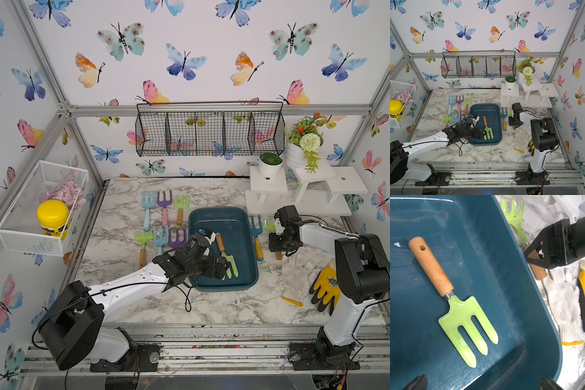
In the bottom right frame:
<question>What about the green fork located at (449,295), within 20 cm of the jaw tips? (Y/N)</question>
<answer>Y</answer>
